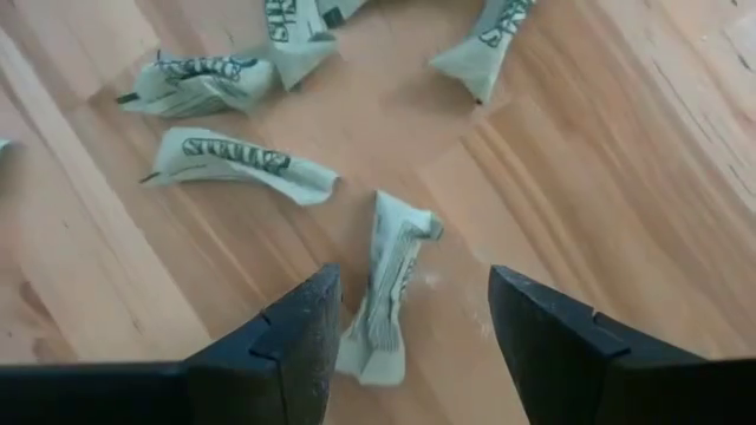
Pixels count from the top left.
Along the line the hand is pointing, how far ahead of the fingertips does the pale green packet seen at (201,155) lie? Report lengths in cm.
2.5
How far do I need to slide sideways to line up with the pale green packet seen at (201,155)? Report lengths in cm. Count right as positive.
-6.9
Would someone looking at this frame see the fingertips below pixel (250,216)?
yes
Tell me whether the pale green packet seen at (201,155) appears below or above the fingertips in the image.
above
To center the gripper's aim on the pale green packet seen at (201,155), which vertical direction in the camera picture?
up
